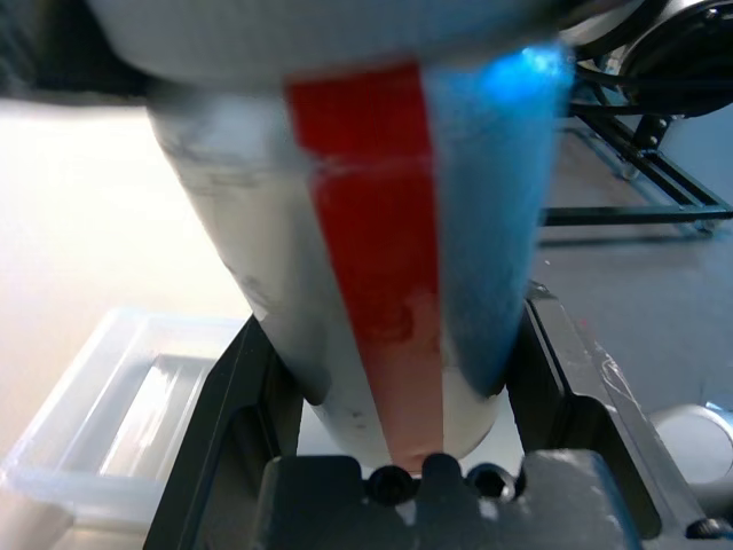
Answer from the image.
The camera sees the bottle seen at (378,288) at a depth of 6 cm.
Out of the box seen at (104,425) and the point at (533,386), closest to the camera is the point at (533,386).
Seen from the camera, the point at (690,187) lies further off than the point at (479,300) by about 136 cm.
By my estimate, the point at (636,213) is 129 cm from the camera.
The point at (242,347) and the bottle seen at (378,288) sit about 4 cm from each other.
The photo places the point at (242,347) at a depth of 9 cm.
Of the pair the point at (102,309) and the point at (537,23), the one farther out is the point at (102,309).
